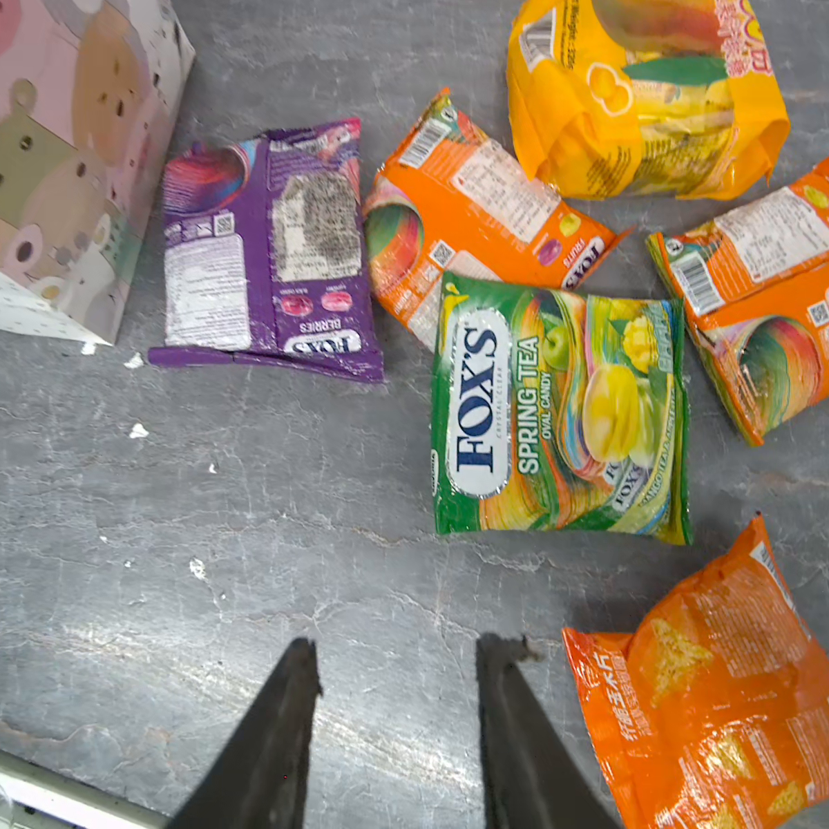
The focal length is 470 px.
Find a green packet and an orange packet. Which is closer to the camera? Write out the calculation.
Green packet: at (558, 387), depth ~ 26.2 cm
Orange packet: at (729, 729), depth ~ 23.4 cm
Comparison: 23.4 < 26.2
Answer: orange packet
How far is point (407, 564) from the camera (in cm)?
27.2
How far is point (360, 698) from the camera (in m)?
0.26
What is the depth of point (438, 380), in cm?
26.1
